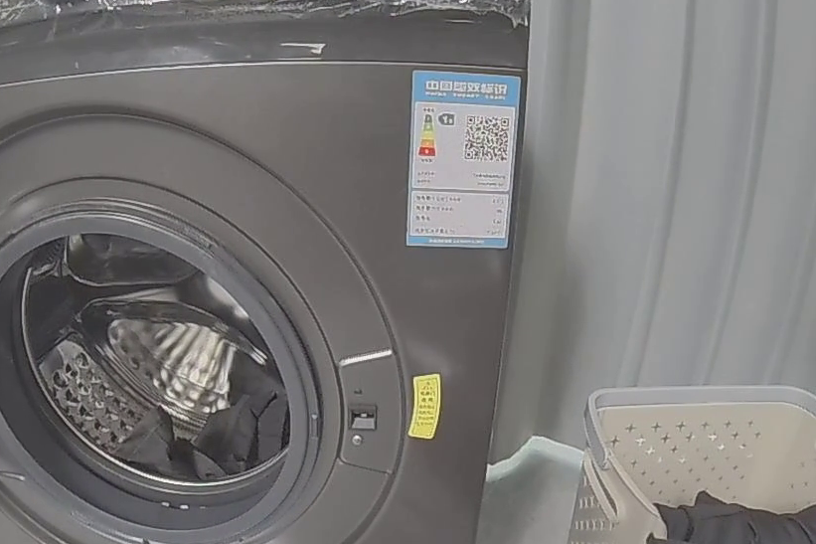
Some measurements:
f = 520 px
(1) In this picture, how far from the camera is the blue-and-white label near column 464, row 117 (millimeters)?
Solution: Roughly 307 millimeters.
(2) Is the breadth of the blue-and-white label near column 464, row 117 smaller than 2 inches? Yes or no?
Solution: No.
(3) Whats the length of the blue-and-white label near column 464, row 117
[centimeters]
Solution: close to 11.0 centimeters
